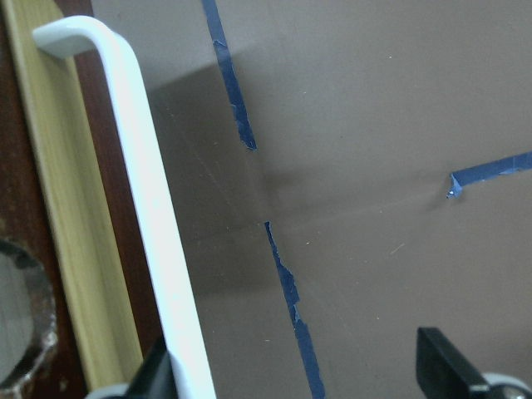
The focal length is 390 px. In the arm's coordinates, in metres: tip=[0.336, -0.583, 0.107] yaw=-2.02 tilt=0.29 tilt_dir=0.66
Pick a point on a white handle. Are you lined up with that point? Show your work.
White handle: pixel (69, 36)
Going straight down, the gripper lands at: (327, 285)
Offset right in the picture ≈ -0.081 m
Offset up in the picture ≈ 0.124 m
Picture right, in the arm's axes = (cos(yaw), sin(yaw)) = (cos(-2.02), sin(-2.02)) = (-0.434, -0.901)
Picture up, in the arm's axes = (-sin(yaw), cos(yaw)) = (0.901, -0.434)
Move = offset right · picture right + offset up · picture up = -0.081 · (-0.434, -0.901) + 0.124 · (0.901, -0.434) = (0.147, 0.019) m
New position = tip + move = (0.336, -0.583) + (0.147, 0.019) = (0.483, -0.564) m
Length of the move = √(0.147² + 0.019²) = 0.148 m
Lined up (within 0.02 m)? 0.148 ≥ 0.02, so no
